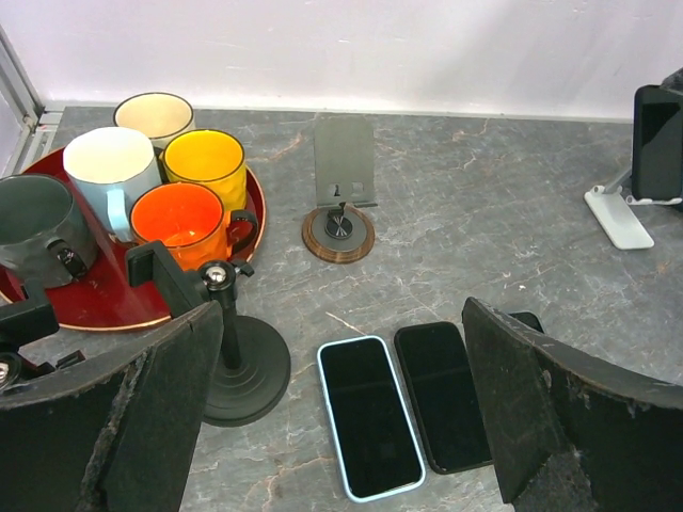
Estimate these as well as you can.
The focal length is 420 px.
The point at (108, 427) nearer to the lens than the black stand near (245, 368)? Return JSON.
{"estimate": true}
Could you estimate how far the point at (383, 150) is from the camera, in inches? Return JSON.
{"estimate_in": 25.6}
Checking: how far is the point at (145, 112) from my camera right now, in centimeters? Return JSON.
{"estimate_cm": 50.5}
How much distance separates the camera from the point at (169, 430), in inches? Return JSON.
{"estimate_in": 4.2}
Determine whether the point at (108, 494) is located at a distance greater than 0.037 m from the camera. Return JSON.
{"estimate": true}
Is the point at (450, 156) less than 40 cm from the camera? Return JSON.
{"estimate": false}
